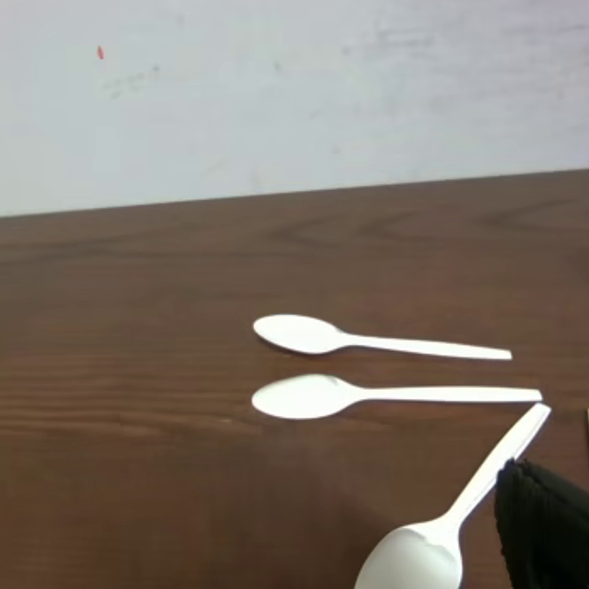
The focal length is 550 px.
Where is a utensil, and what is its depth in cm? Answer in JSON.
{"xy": [308, 396], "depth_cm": 34.2}
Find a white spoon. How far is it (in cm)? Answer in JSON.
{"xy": [410, 572], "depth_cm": 24.0}
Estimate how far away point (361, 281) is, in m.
0.442
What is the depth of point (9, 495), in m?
0.308
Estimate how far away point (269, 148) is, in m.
0.570
